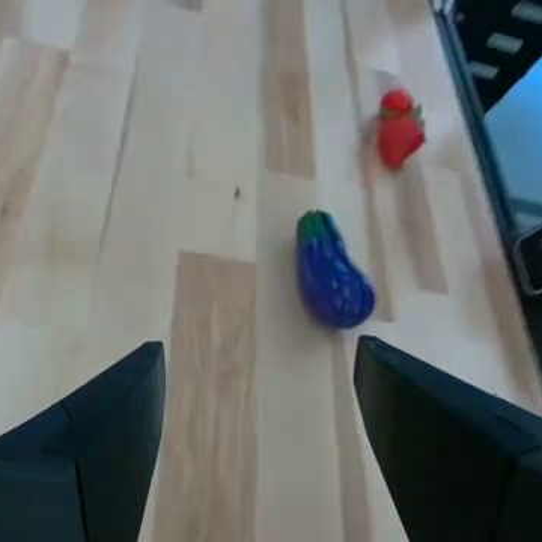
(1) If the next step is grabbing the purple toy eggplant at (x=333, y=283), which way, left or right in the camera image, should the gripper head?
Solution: right
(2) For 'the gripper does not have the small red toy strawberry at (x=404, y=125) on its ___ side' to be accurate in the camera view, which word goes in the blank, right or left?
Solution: left
